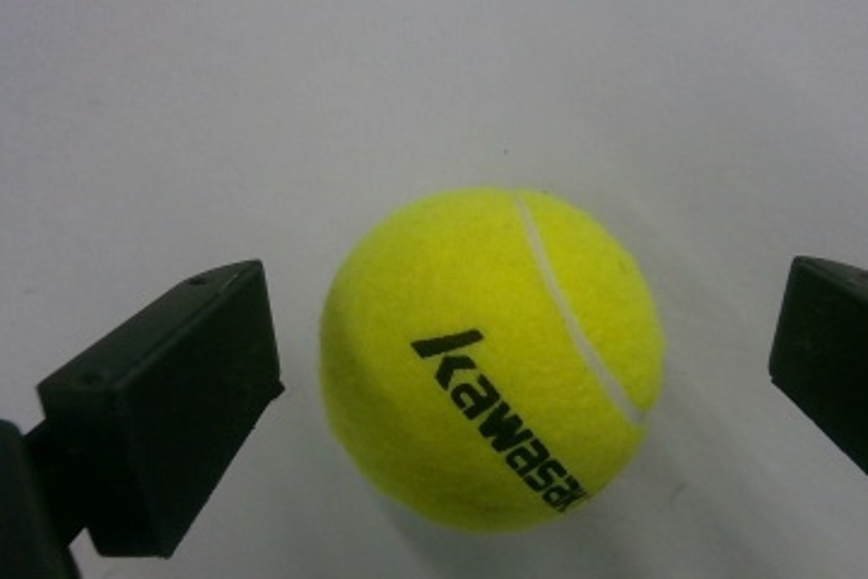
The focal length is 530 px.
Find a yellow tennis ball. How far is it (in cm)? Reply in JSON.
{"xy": [493, 358], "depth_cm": 7.6}
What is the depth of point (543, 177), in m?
0.152
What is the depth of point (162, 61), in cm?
17.0
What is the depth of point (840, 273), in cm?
8.1
